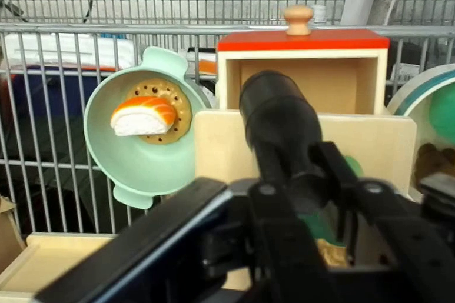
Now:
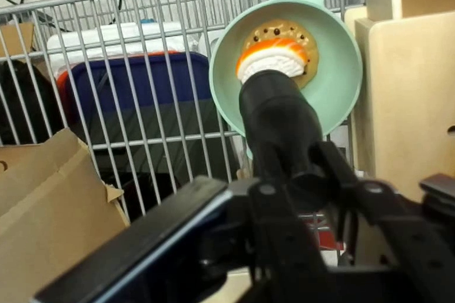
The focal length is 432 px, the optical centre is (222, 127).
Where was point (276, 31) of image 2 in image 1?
[155, 89]
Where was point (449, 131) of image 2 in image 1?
hidden
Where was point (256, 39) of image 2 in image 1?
[137, 93]
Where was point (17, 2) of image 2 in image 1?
out of view
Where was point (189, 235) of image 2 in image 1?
on the gripper
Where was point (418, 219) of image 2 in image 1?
on the gripper
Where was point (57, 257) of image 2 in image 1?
out of view
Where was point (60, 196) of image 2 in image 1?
out of view
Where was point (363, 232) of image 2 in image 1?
on the gripper
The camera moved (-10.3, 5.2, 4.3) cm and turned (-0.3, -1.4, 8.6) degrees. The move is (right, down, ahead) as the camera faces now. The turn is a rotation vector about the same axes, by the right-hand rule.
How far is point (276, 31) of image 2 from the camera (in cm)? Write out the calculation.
In image 1: (155, 89)
Lens distortion: small
Corrected for the turn = (155, 89) rotated by (0.3, 1.4, -8.6) degrees = (161, 96)
Shift in x = 161 - 276 = -115 px
Pixels from centre = 161 - 222 = -61 px
Depth = (focal length * move right - pixels from centre * move ahead) / shift = (432 * (-10.3) - (-61) * 4.3) / (-115) = (-4449.6 - (-262.3)) / (-115) = -4187.3 / (-115) = 36.4 cm
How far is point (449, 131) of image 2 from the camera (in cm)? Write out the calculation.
In image 1: hidden, so can't triangulate
Depth by eye: about 28.2 cm
